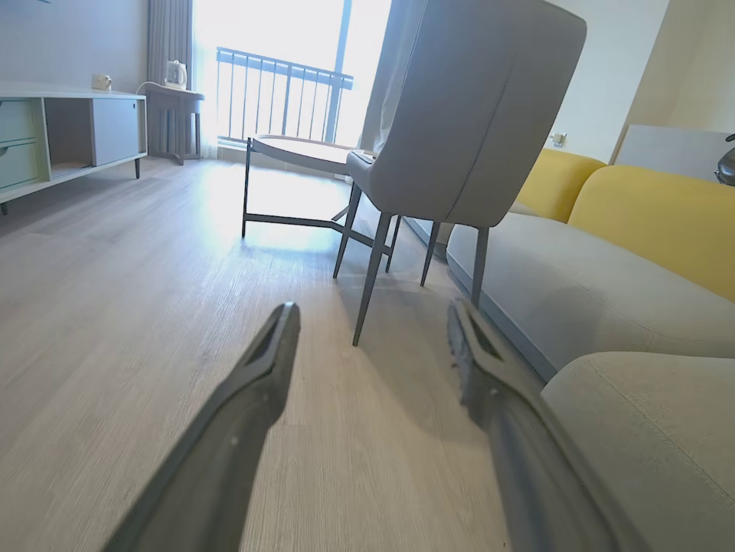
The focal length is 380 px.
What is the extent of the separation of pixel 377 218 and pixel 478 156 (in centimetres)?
153.3

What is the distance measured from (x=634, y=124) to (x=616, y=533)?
2.698 metres

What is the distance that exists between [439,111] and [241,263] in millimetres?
1052

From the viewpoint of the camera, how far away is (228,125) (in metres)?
3.806

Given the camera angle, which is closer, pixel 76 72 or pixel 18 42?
pixel 18 42

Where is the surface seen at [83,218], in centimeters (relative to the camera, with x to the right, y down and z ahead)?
(-133.4, -26.9, 176.8)

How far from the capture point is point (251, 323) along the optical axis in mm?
1190

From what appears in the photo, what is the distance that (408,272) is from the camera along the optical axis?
176.9 centimetres

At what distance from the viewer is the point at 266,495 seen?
0.670 m

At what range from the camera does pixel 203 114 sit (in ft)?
11.488

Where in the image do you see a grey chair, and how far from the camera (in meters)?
(461, 100), 0.848 meters

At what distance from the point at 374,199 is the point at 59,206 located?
68.75 inches

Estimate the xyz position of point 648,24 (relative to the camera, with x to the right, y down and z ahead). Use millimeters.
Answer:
(1596, -1425, 1939)

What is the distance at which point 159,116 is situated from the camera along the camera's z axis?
3.223 meters

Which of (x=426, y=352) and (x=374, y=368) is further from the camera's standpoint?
(x=426, y=352)

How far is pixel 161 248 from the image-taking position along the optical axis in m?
1.604

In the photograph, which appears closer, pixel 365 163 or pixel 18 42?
pixel 365 163

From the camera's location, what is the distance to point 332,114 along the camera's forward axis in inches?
155.48
